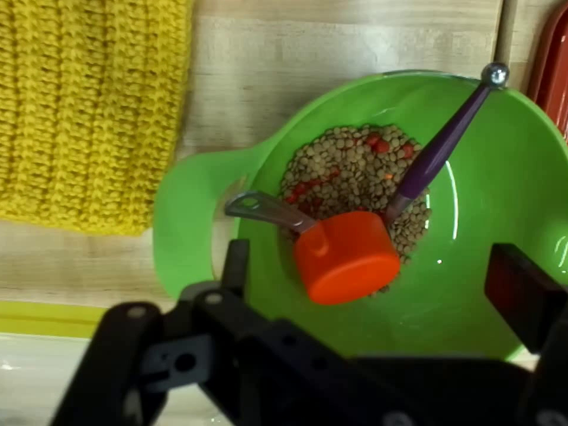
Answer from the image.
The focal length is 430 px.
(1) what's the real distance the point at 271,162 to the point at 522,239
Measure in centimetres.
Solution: 16.2
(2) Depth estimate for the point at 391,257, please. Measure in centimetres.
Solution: 24.9
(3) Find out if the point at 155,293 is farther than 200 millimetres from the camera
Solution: yes
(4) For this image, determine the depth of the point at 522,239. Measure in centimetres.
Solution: 26.6
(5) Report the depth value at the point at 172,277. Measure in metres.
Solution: 0.223
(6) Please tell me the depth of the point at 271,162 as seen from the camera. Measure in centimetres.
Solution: 25.1
